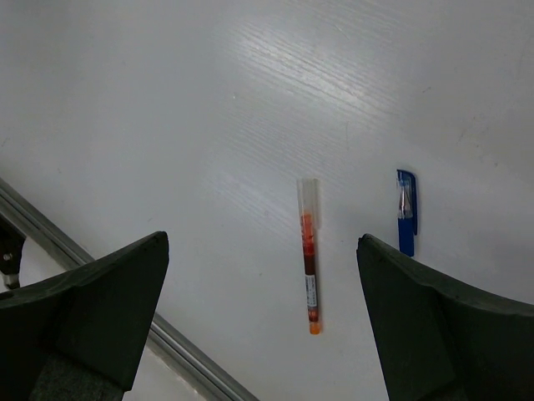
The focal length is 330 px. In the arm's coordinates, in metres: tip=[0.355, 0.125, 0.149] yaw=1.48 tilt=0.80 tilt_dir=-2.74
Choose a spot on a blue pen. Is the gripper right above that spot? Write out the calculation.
Blue pen: at (406, 183)
Spot straight below the gripper: (339, 195)
Gap right in the image ~ 0.051 m
Gap up in the image ~ 0.013 m
Image right, in the arm's axes = (cos(yaw), sin(yaw)) = (cos(1.48), sin(1.48)) = (0.091, 0.996)
Image up, in the arm's axes = (-sin(yaw), cos(yaw)) = (-0.996, 0.091)
Move = gap right * image right + gap up * image up = 0.051 * (0.091, 0.996) + 0.013 * (-0.996, 0.091) = (-0.008, 0.052) m
Goal = tip + move = (0.355, 0.125) + (-0.008, 0.052) = (0.347, 0.177) m
Length of the move = sqrt((-0.008)**2 + 0.052**2) = 0.053 m
Lined up (within 0.02 m)? 0.053 >= 0.02, so no
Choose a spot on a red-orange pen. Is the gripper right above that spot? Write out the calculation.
Red-orange pen: at (306, 185)
Spot straight below the gripper: (339, 195)
Gap right in the image ~ -0.028 m
Gap up in the image ~ 0.006 m
Image right, in the arm's axes = (cos(yaw), sin(yaw)) = (cos(1.48), sin(1.48)) = (0.091, 0.996)
Image up, in the arm's axes = (-sin(yaw), cos(yaw)) = (-0.996, 0.091)
Move = gap right * image right + gap up * image up = -0.028 * (0.091, 0.996) + 0.006 * (-0.996, 0.091) = (-0.009, -0.027) m
Goal = tip + move = (0.355, 0.125) + (-0.009, -0.027) = (0.346, 0.098) m
Length of the move = sqrt((-0.009)**2 + (-0.027)**2) = 0.028 m
Lined up (within 0.02 m)? 0.028 >= 0.02, so no
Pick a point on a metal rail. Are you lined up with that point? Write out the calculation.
Metal rail: at (180, 352)
Spot straight below the gripper: (339, 195)
Gap right in the image ~ -0.190 m
Gap up in the image ~ -0.210 m
Image right, in the arm's axes = (cos(yaw), sin(yaw)) = (cos(1.48), sin(1.48)) = (0.091, 0.996)
Image up, in the arm's axes = (-sin(yaw), cos(yaw)) = (-0.996, 0.091)
Move = gap right * image right + gap up * image up = -0.190 * (0.091, 0.996) + (-0.210) * (-0.996, 0.091) = (0.192, -0.208) m
Goal = tip + move = (0.355, 0.125) + (0.192, -0.208) = (0.547, -0.083) m
Length of the move = sqrt(0.192**2 + (-0.208)**2) = 0.283 m
Lined up (within 0.02 m)? 0.283 >= 0.02, so no
